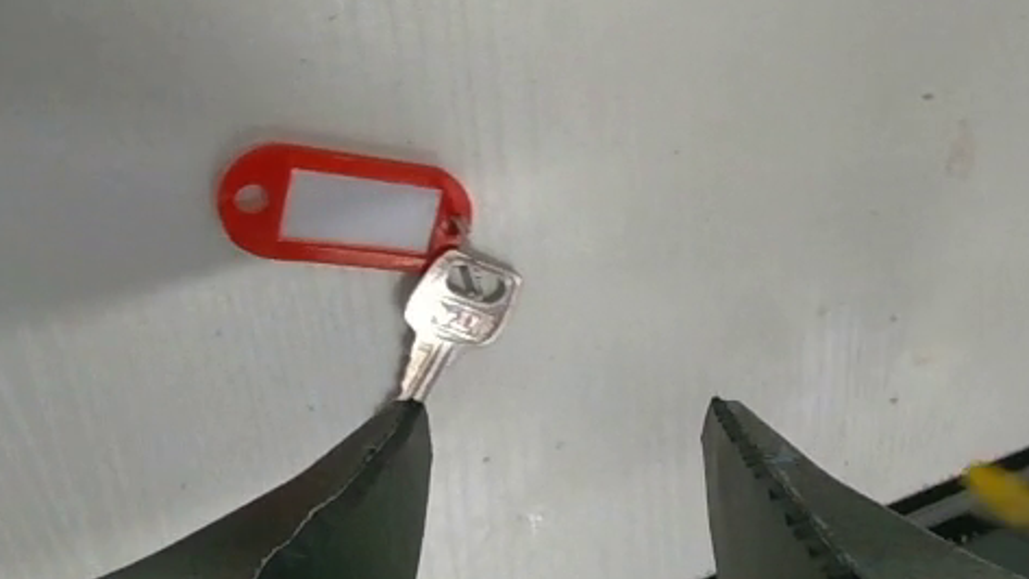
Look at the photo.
Question: How long is the red plastic key tag at (316, 205) please? Give it in cm.
Answer: 4.7

Question: Checking: how far is the red plastic key tag at (316, 205) from my camera right now? Give it in cm.
Answer: 17.4

Question: The small silvery key at (464, 292) — depth? Give it in cm.
Answer: 19.5

Question: Grasp planning: width of the red plastic key tag at (316, 205)? Give it in cm.
Answer: 2.2

